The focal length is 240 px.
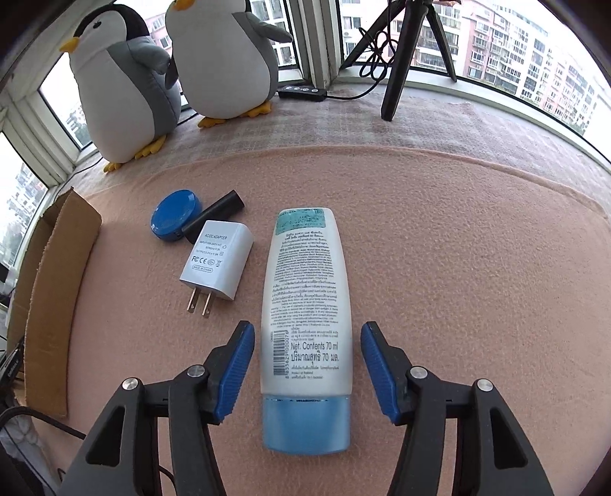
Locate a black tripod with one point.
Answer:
[401,57]

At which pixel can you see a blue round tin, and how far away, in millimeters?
[175, 218], 173 millimeters

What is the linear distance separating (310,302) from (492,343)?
0.123m

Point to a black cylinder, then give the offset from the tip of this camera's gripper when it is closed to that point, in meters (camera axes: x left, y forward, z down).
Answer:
(214, 214), offset (0.071, 0.038, -0.075)

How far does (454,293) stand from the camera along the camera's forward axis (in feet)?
0.427

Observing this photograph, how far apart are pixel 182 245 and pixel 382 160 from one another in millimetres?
187

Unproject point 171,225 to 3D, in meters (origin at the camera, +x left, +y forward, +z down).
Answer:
(0.111, 0.170, -0.033)

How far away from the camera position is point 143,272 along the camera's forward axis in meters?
0.170

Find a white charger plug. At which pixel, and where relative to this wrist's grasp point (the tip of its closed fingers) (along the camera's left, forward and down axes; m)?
(215,267), offset (0.055, 0.006, -0.035)

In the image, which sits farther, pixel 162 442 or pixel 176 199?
pixel 176 199

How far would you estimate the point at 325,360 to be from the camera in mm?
99

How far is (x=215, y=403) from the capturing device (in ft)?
0.211

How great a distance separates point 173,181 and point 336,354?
0.237m

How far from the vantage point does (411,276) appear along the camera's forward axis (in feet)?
0.457

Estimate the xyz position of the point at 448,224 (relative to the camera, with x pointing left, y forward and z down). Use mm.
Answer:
(-106, 151, -31)

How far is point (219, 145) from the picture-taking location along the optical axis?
0.235m

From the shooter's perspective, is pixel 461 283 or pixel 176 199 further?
pixel 176 199

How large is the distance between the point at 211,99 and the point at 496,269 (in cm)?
34.0

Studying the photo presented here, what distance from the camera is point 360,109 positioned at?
0.762ft

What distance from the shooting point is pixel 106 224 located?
21.3 cm

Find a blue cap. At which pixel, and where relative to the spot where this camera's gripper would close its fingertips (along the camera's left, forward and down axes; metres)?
[307, 425], offset (0.001, -0.042, 0.034)

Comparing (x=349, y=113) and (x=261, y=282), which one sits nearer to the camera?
(x=261, y=282)
